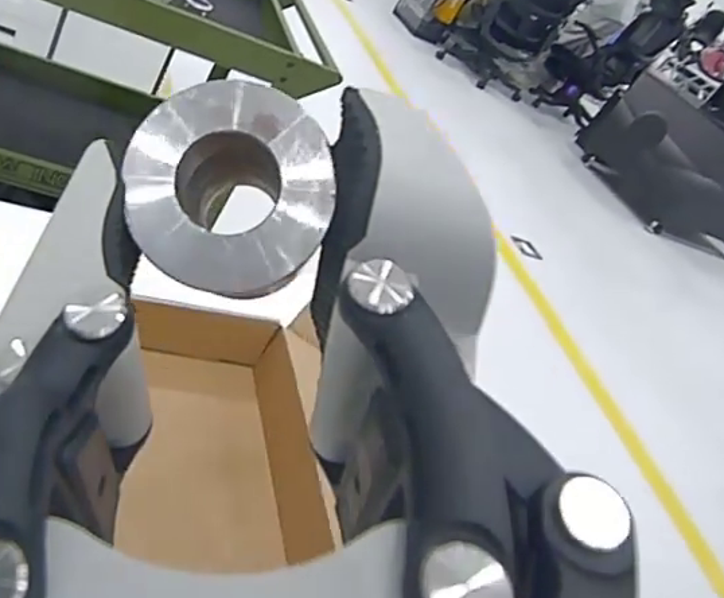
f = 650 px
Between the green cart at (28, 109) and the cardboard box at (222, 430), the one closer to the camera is the cardboard box.
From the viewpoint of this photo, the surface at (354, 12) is 4.1 m away.
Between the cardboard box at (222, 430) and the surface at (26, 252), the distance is 0.3 m.
